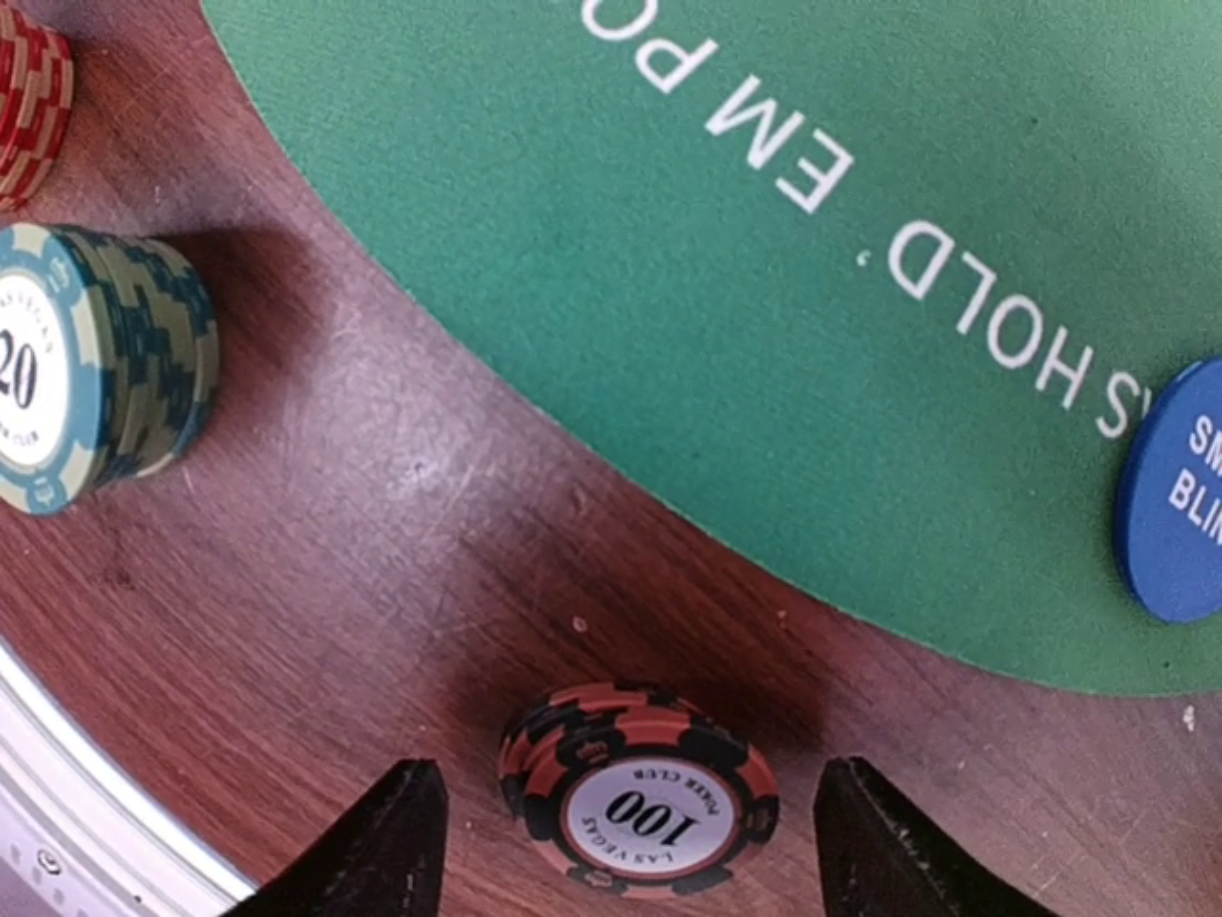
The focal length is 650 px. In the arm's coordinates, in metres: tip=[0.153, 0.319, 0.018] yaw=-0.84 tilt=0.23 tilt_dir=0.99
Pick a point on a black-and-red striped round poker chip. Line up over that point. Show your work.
Black-and-red striped round poker chip: at (642, 789)
Where the gripper would land: (630, 801)
Gap right in the picture ~ 0.002 m
Gap up in the picture ~ 0.005 m
Picture right, in the arm's axes = (cos(yaw), sin(yaw)) = (cos(-0.84), sin(-0.84)) = (0.667, -0.745)
Picture up, in the arm's axes = (-sin(yaw), cos(yaw)) = (0.745, 0.667)
Move = gap right * picture right + gap up * picture up = 0.002 * (0.667, -0.745) + 0.005 * (0.745, 0.667) = (0.005, 0.002) m
Goal = tip + move = (0.153, 0.319) + (0.005, 0.002) = (0.158, 0.321) m
Distance to move = sqrt(0.005**2 + 0.002**2) = 0.005 m
Already lined up (within 0.02 m)? 0.005 < 0.02, so yes
